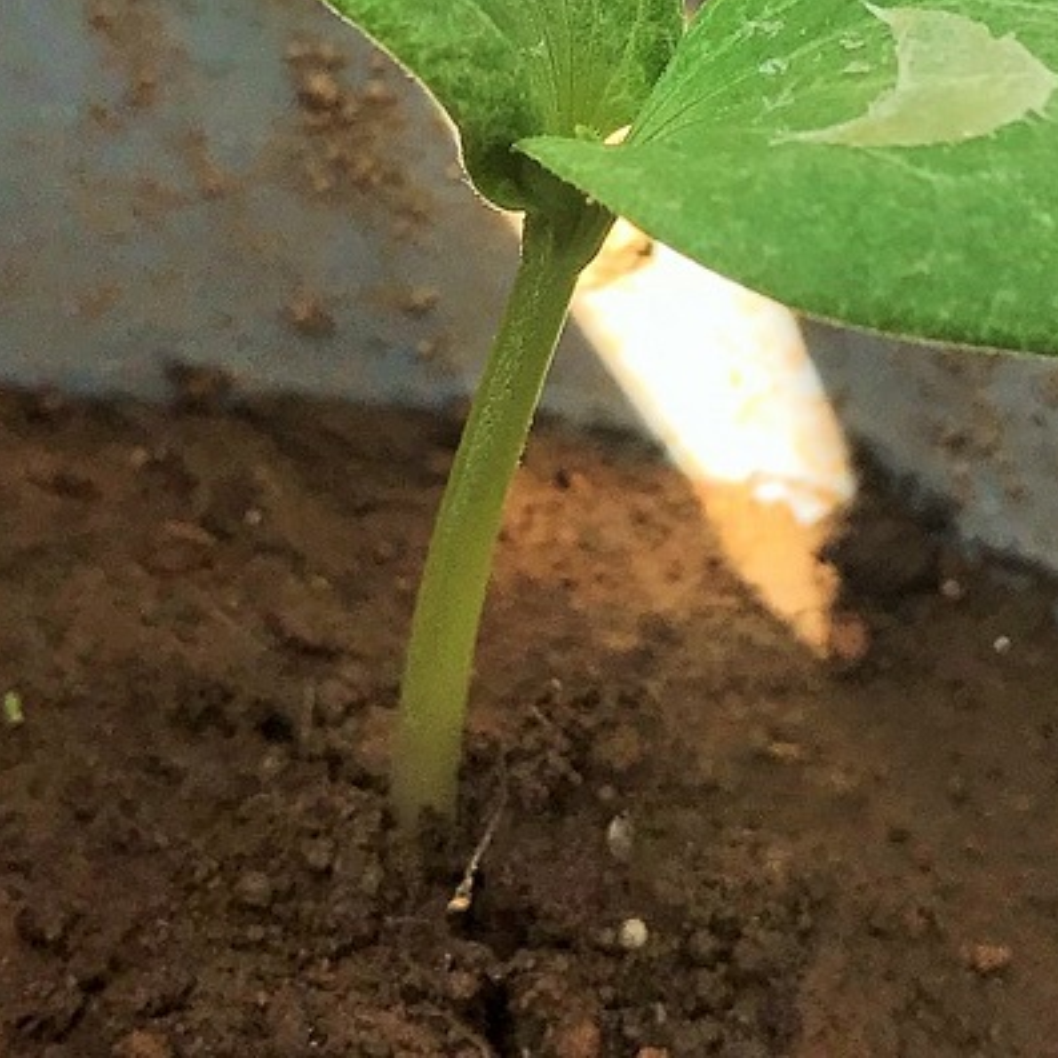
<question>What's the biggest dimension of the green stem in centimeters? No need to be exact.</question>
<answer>4</answer>
